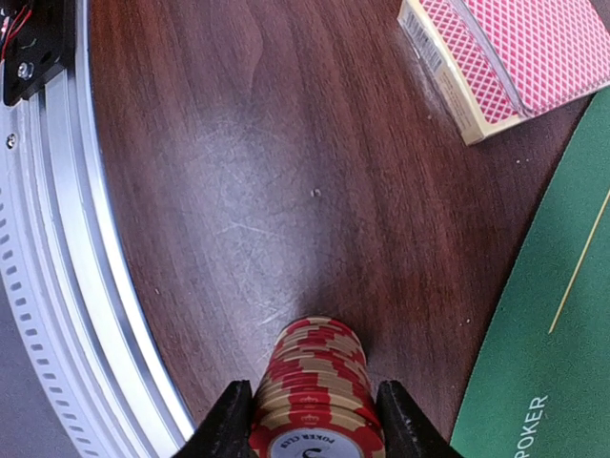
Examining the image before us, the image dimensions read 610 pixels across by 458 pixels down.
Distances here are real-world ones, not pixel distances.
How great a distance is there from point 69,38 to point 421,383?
10.65 inches

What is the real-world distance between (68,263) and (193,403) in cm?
10.5

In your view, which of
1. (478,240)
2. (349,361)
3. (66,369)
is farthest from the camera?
(66,369)

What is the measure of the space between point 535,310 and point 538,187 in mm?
56

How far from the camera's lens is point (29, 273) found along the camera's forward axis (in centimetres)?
15.2

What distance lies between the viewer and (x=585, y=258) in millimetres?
115

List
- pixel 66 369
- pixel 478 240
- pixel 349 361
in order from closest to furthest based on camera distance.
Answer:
pixel 349 361 < pixel 478 240 < pixel 66 369

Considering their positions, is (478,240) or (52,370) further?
(52,370)

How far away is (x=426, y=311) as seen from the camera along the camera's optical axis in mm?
129

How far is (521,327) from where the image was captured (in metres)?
0.122

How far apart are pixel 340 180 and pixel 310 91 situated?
40 mm

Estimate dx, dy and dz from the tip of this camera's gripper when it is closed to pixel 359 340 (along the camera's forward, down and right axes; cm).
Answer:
(4.1, -0.6, 2.0)

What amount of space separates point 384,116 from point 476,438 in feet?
0.543

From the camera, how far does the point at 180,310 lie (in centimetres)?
14.2

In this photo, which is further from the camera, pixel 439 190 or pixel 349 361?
pixel 439 190

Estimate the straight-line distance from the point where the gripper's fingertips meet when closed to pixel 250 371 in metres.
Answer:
0.059

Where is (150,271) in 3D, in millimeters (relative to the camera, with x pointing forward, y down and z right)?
(143, 22, -77)

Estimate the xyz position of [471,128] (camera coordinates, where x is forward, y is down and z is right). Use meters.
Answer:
(0.109, -0.037, 0.061)

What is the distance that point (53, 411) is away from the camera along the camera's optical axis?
0.528ft

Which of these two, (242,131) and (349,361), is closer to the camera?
(349,361)

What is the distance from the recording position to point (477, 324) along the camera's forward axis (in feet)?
0.416

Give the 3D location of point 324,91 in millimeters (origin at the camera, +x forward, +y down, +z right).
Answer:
(127, -56, 6)

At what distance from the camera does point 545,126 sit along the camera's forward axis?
4.56 inches

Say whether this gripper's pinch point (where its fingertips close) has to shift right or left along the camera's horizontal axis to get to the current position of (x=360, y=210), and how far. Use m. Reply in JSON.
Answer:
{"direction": "right", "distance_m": 0.019}

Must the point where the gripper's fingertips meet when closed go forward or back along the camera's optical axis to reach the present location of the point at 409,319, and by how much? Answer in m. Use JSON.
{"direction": "forward", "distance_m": 0.038}

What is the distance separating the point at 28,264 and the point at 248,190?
160 millimetres

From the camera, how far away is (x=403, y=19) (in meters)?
0.114
